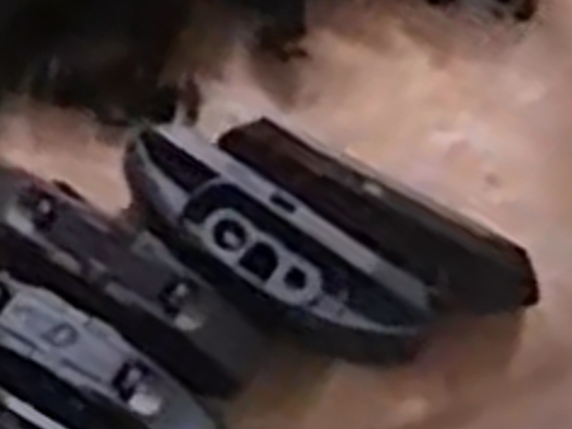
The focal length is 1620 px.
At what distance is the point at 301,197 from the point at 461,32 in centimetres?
6.4

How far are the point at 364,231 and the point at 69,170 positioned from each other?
6.7 centimetres

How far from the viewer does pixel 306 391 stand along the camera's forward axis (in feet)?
1.097

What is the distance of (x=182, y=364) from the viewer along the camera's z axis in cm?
32.9

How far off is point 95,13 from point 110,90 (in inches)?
0.67

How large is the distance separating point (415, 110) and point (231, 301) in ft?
0.219

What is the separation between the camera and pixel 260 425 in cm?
33.4

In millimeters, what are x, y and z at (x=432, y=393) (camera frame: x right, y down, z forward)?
(31, 38, 342)

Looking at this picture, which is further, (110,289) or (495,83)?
(495,83)

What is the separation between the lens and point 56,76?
352 mm

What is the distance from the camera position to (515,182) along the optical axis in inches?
14.19

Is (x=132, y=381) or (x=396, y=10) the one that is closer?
(x=132, y=381)

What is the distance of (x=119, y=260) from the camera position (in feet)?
1.068

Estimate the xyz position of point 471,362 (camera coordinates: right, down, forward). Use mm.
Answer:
(39, 31, 344)

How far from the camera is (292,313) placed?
328mm

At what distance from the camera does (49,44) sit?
0.351 meters

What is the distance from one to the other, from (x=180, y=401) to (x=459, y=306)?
6.0 centimetres

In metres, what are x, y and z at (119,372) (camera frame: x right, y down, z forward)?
(-0.033, 0.031, 0.318)

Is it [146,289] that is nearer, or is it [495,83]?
[146,289]

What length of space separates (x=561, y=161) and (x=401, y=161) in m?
0.035

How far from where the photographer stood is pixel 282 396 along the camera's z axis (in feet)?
1.094
